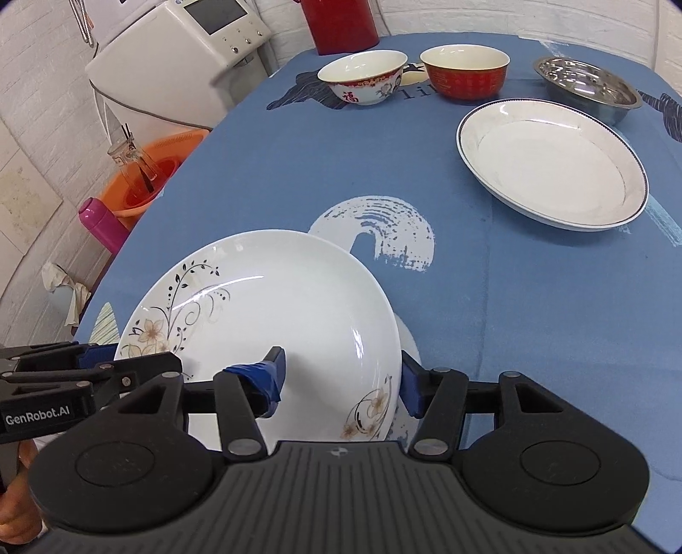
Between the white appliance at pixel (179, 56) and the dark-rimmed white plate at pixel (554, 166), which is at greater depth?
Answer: The white appliance
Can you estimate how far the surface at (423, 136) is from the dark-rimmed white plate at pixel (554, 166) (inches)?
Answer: 5.4in
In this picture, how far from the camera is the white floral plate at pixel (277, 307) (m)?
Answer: 0.176m
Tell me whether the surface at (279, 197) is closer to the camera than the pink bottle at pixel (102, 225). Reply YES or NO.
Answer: YES
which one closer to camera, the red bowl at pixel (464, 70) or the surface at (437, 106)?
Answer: The red bowl at pixel (464, 70)
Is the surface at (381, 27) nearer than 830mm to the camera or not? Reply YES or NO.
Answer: YES
